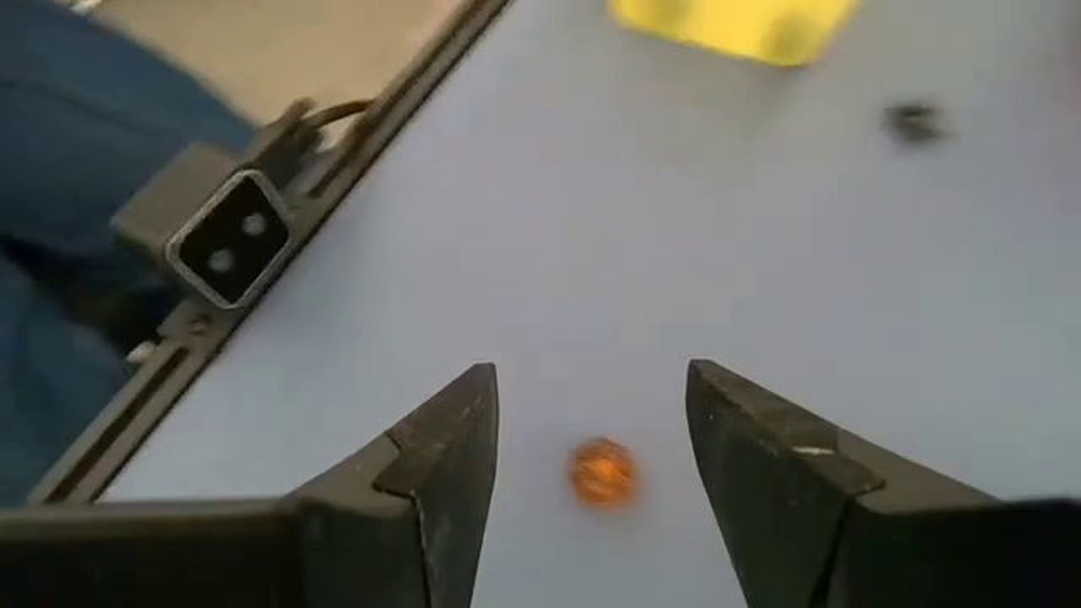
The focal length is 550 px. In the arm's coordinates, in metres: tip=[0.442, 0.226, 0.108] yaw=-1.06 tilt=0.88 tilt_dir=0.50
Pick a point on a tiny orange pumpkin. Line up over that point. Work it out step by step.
Tiny orange pumpkin: pixel (602, 470)
Where the gripper would land: (562, 497)
Offset right in the image ≈ 0.014 m
Offset up in the image ≈ 0.008 m
Image right, in the arm's axes = (cos(yaw), sin(yaw)) = (cos(-1.06), sin(-1.06)) = (0.489, -0.872)
Image up, in the arm's axes = (-sin(yaw), cos(yaw)) = (0.872, 0.489)
Move = offset right · image right + offset up · image up = 0.014 · (0.489, -0.872) + 0.008 · (0.872, 0.489) = (0.014, -0.008) m
New position = tip + move = (0.442, 0.226) + (0.014, -0.008) = (0.456, 0.218) m
Length of the move = √(0.014² + (-0.008)²) = 0.016 m
Lined up before moving (within 0.02 m)? 0.016 < 0.02, so yes
